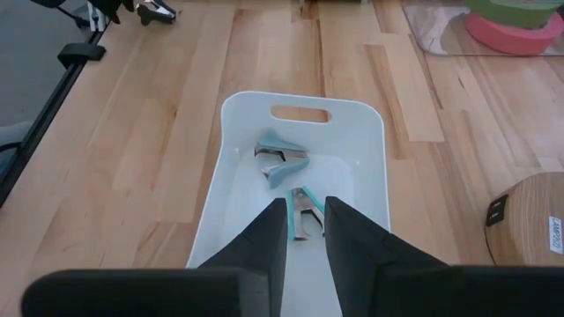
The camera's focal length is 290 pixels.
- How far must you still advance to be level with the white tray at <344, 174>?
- 0.177 m.
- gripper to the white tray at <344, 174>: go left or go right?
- Right.
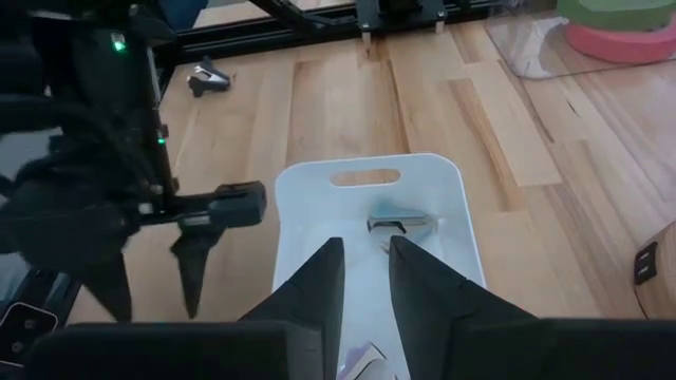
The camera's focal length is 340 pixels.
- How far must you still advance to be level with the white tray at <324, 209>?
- 0.181 m.
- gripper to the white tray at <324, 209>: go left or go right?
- Left.
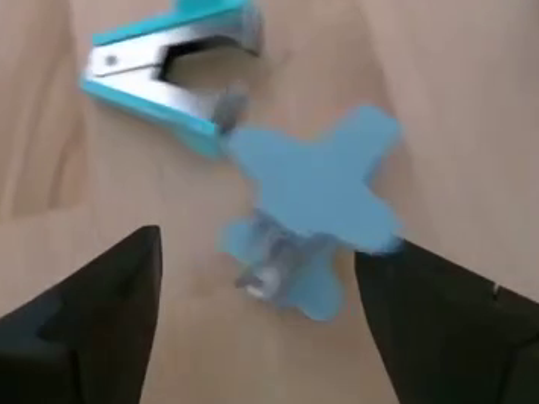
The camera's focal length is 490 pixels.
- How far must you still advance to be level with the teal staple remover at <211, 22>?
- 0.048 m.
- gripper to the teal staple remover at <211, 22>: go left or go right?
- Left.
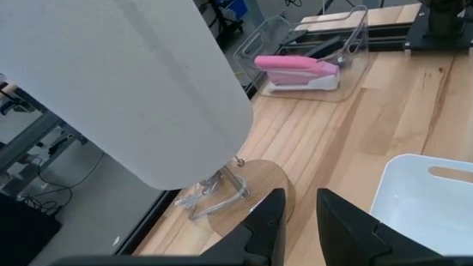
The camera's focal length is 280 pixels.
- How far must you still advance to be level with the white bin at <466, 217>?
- 0.174 m.
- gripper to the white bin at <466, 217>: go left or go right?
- Right.
